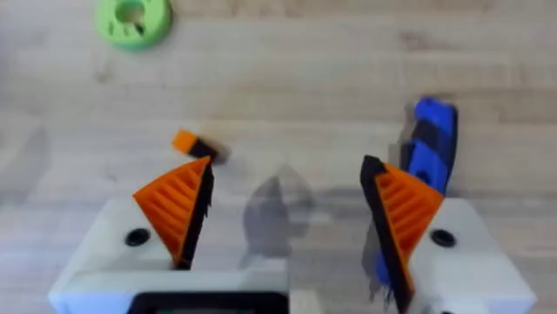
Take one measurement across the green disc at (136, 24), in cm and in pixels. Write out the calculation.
True size ≈ 8.6 cm
Opposite edges: (97, 24), (169, 24)
Apparent size = 169 − 97 = 72 px
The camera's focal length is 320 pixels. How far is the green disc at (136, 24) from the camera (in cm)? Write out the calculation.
Depth = focal length × true size / apparent size = 320 × 8.6 / 72 = 38.2 cm
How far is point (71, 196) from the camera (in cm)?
36.8
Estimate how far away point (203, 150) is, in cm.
32.2
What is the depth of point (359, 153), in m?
0.362
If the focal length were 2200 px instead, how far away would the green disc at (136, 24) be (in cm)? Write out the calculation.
Depth = focal length × true size / apparent size = 2200 × 8.6 / 72 = 262.8 cm
